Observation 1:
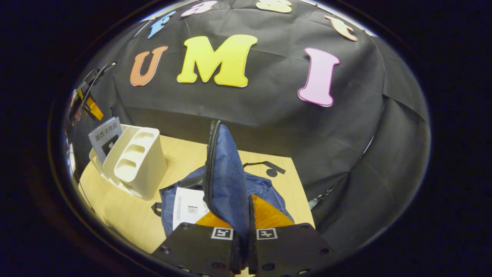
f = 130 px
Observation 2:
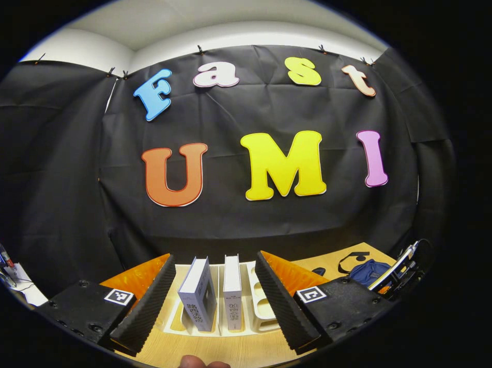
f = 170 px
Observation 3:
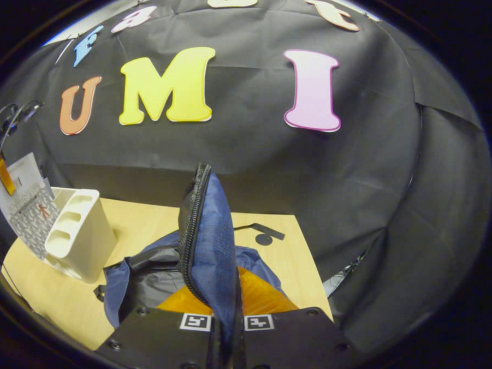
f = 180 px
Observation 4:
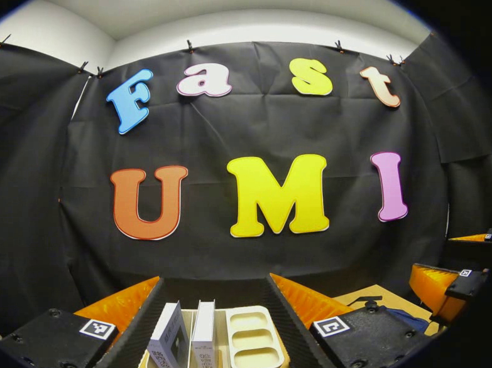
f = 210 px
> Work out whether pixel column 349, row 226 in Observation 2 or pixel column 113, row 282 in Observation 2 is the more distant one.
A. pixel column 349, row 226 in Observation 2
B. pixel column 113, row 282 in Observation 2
A
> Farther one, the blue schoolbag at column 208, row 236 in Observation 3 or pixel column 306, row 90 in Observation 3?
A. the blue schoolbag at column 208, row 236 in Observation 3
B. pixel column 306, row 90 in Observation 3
B
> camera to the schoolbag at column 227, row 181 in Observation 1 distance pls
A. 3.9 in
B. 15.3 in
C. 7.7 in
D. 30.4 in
A
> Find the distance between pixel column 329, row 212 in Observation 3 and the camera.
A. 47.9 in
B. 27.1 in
B
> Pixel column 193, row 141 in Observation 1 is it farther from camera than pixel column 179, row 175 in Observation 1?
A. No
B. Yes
B
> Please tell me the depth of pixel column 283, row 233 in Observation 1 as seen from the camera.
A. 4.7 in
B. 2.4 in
B
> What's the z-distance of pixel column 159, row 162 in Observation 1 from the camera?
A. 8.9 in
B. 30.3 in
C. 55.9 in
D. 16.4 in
D
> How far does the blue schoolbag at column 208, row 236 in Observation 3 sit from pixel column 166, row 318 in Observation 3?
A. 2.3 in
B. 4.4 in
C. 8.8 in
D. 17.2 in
A
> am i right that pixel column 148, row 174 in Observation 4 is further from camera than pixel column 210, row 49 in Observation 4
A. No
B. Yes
A
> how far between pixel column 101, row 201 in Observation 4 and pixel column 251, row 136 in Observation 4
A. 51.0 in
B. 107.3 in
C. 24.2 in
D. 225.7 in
C
